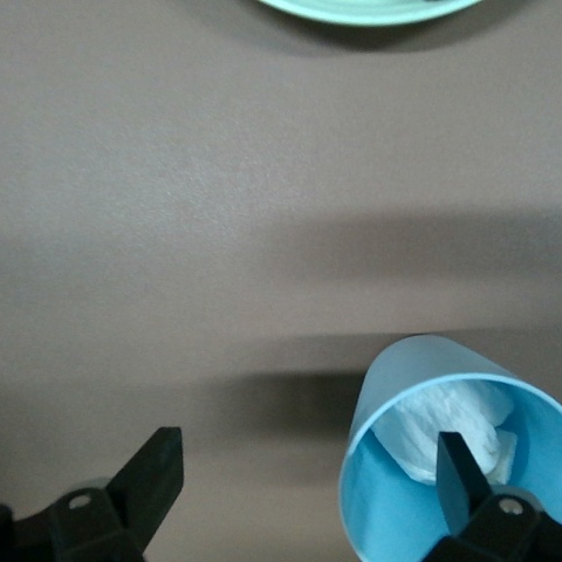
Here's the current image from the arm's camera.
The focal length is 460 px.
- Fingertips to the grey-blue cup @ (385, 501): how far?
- 33mm
